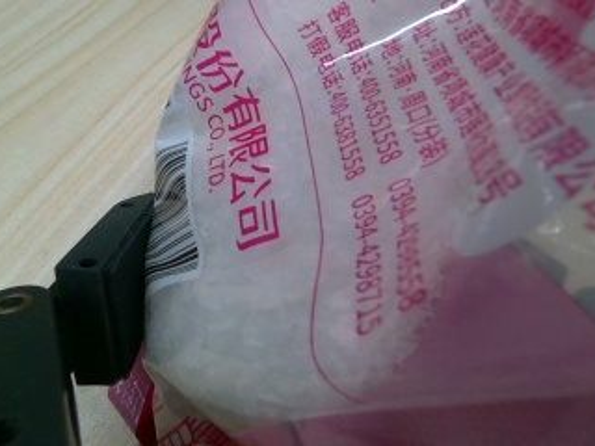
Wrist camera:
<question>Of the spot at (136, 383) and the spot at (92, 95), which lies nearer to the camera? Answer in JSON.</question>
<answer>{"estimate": "spot at (136, 383)"}</answer>
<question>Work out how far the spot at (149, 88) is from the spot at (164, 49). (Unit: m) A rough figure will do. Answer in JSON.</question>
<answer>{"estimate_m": 0.02}</answer>
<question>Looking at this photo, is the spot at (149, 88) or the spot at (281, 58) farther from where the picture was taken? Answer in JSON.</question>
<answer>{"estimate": "spot at (149, 88)"}</answer>
